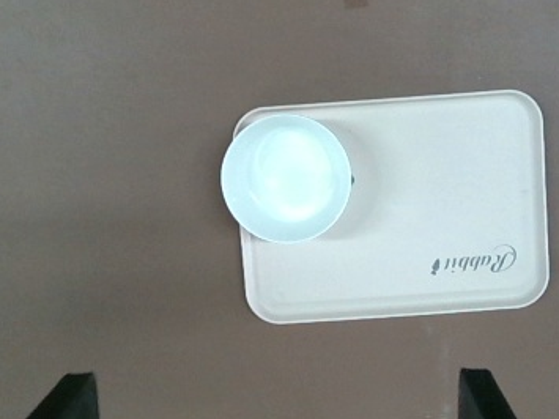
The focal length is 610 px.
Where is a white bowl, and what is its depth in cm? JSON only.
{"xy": [285, 172], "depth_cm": 59.3}
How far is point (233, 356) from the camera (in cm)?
62.7
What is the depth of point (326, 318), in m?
0.622
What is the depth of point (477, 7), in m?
0.596
